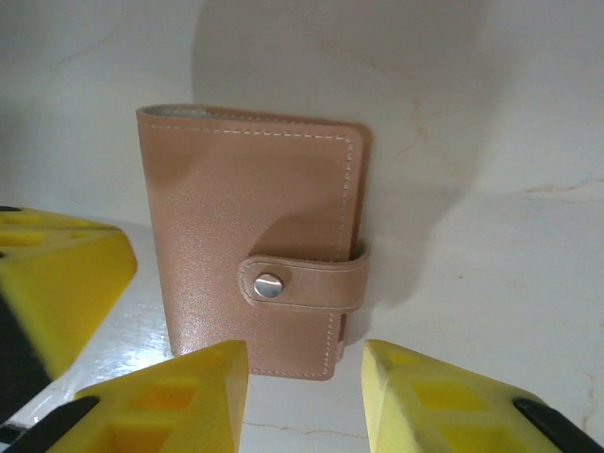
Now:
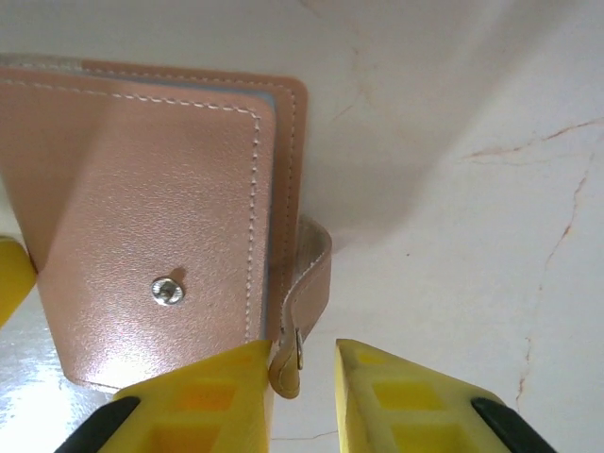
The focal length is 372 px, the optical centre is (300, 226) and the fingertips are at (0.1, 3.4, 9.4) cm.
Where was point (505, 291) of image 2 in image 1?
[563, 323]
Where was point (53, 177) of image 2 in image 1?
[179, 192]
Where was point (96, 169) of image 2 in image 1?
[214, 188]
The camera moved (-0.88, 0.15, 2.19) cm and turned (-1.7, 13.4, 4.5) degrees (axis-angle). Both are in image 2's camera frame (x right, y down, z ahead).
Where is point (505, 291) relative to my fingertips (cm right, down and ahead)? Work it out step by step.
Match in image 1: (563, 323)
Lens distortion: small
Corrected for the turn = (563, 323) rotated by (1.7, -13.4, -4.5) degrees = (453, 285)
Disparity in x = 453 − 505 = -52 px
Pixels from centre = 453 − 300 = 153 px
Depth = (focal length × move right − pixels from centre × move ahead) / disparity = (372 × (-0.88) − 153 × 2.19) / (-52) = (-327.36 − 335.07) / (-52) = -662.43 / (-52) = 12.7 cm
Right of the camera = (x − centre x) × depth / focal length = (505 − 300) × 12.7 / 372 = 7.0 cm
Down from the camera = (y − centre y) × depth / focal length = (291 − 226) × 12.7 / 372 = 2.2 cm
Offset = (right, down, depth) − fingertips = (7.0, 2.2, 12.7) − (0.1, 3.4, 9.4) = (6.9, -1.2, 3.3) cm
Between the fingers? no
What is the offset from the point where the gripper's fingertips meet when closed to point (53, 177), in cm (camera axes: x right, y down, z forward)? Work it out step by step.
Match in image 1: (179, 192)
Lens distortion: small, but the parallax is too slight for a reliable depth
Estimated depth ≈ 9.6 cm
Right of the camera = (x − centre x) × depth / focal length = (53 − 300) × 9.6 / 372 = -6.4 cm
Down from the camera = (y − centre y) × depth / focal length = (177 − 226) × 9.6 / 372 = -1.3 cm
Offset = (right, down, depth) − fingertips = (-6.4, -1.3, 9.6) − (0.1, 3.4, 9.4) = (-6.5, -4.7, 0.2) cm
Between the fingers? no
